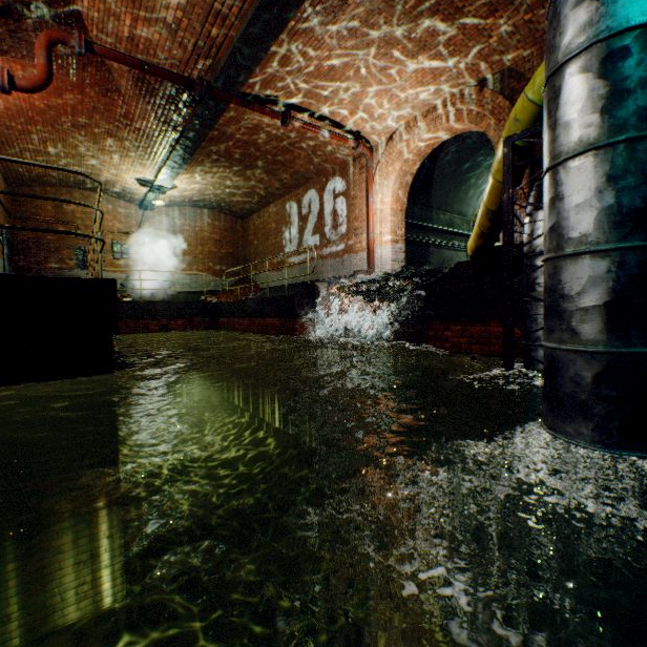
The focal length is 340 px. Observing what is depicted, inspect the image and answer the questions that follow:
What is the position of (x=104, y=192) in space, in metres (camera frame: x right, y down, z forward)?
(-9.25, -5.52, 14.29)

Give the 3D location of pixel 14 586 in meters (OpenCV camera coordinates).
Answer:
(-3.53, 3.01, 3.86)

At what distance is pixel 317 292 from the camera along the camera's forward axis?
28.7 feet

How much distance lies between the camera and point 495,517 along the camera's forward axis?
5.24m

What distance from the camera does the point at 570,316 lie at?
1763 mm

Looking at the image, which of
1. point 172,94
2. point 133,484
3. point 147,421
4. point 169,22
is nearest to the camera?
point 169,22

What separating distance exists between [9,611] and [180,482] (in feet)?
17.6

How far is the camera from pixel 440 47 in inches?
265

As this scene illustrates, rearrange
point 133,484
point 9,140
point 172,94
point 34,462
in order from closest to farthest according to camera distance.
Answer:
point 34,462 < point 172,94 < point 133,484 < point 9,140

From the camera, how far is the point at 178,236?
16.3 metres

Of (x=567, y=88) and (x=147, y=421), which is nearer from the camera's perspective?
(x=567, y=88)

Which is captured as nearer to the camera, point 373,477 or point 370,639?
point 370,639

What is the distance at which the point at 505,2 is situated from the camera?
18.8 ft

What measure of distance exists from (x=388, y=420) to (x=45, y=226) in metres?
15.1

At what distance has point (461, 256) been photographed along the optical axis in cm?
1319

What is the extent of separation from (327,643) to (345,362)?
492cm

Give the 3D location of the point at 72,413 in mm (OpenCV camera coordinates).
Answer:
(-3078, 1103, 4154)

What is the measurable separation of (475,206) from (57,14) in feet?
42.2

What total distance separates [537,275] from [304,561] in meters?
6.12

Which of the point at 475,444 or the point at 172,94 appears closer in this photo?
the point at 475,444

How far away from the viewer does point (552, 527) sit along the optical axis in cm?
191

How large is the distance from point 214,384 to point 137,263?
6.55m

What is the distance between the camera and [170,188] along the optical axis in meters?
13.3
